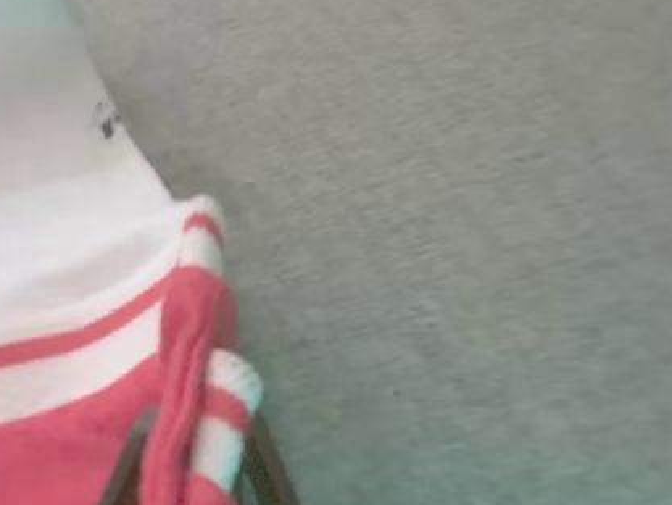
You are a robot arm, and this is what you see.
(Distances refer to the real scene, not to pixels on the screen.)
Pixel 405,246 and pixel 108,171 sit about 2 in from each other.
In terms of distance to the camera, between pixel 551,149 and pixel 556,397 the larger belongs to pixel 551,149.
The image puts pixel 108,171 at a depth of 6 in.
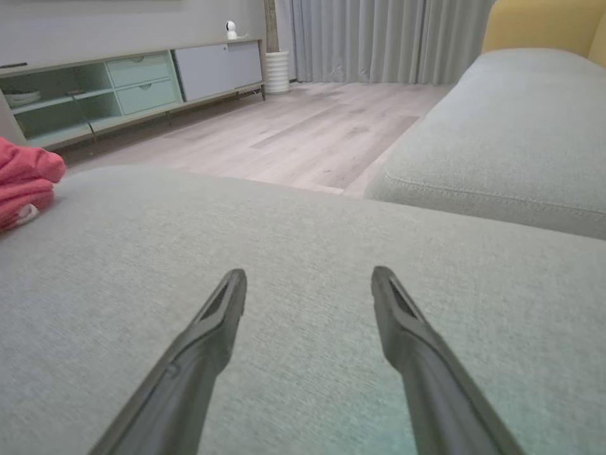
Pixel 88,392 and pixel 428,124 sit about 26 in from each other.
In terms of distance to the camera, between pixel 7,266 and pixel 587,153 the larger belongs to pixel 587,153.
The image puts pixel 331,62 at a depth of 139 in.
